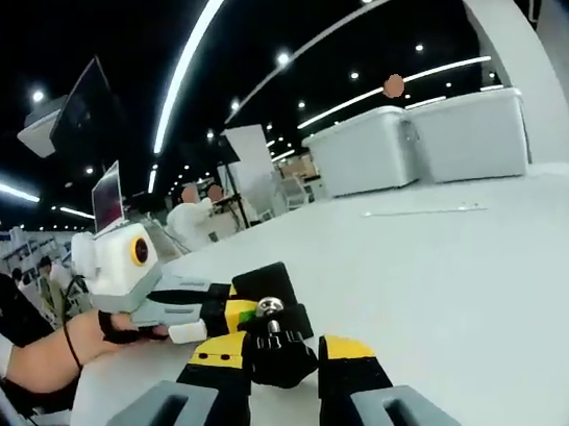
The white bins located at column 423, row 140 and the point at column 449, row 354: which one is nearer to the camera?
The point at column 449, row 354
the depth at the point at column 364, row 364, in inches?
2.6 in
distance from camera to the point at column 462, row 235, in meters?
0.219 m
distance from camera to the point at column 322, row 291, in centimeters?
22.2 cm
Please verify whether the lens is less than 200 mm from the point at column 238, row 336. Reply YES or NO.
YES
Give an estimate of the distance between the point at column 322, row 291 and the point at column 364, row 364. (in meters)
0.158 m
